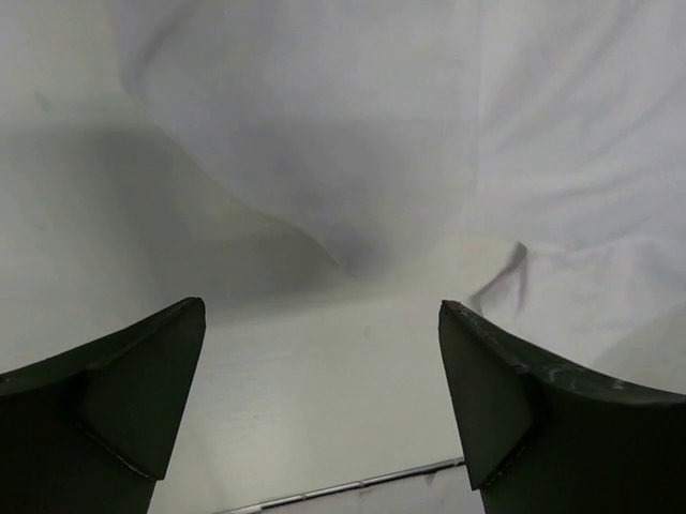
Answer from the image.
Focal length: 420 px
Input: Which of the white t-shirt at (354, 140) and the spot at pixel (198, 17) is at the front, depth-wise?
a. the spot at pixel (198, 17)
b. the white t-shirt at (354, 140)
Output: a
Input: For my depth test, please say which of the spot at pixel (71, 111) and the spot at pixel (197, 244) is the farther object.
a. the spot at pixel (71, 111)
b. the spot at pixel (197, 244)
Output: b
Input: How much greater is the camera distance to the spot at pixel (639, 145) than to the spot at pixel (566, 463)?
a. 1.4 centimeters
b. 15.0 centimeters
c. 6.9 centimeters
d. 3.2 centimeters
Output: b
Input: So how far away from us is the spot at pixel (208, 362) in this picture?
a. 110.3 centimeters
b. 51.2 centimeters
c. 23.8 centimeters
d. 11.0 centimeters
Output: c
Input: Give me the range from the camera to the spot at pixel (279, 288).
a. 15.4 centimeters
b. 10.9 centimeters
c. 21.7 centimeters
Output: c
Input: Please give distance of the white t-shirt at (354, 140) from the spot at pixel (198, 17).
a. 12.2 centimeters
b. 20.4 centimeters
c. 7.3 centimeters
d. 4.3 centimeters
Output: c
Input: Can you measure the spot at pixel (197, 244) to the spot at pixel (566, 463)?
a. 11.6 centimeters
b. 16.3 centimeters
c. 8.3 centimeters
Output: b
